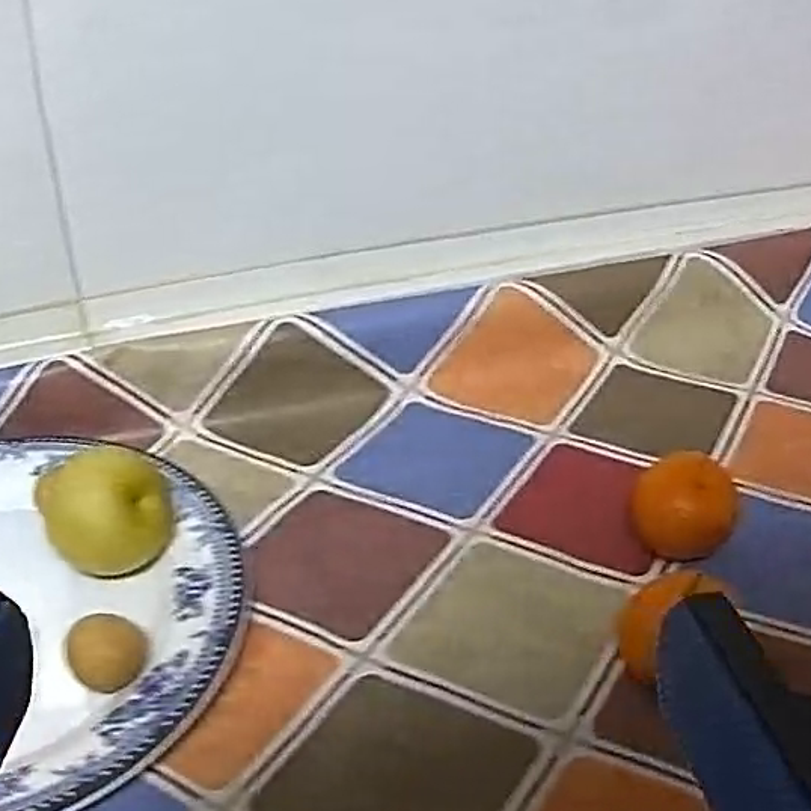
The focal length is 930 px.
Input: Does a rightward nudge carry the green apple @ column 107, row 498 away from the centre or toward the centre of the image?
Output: Toward the centre.
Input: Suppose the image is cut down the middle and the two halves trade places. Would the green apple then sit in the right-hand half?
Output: Yes.
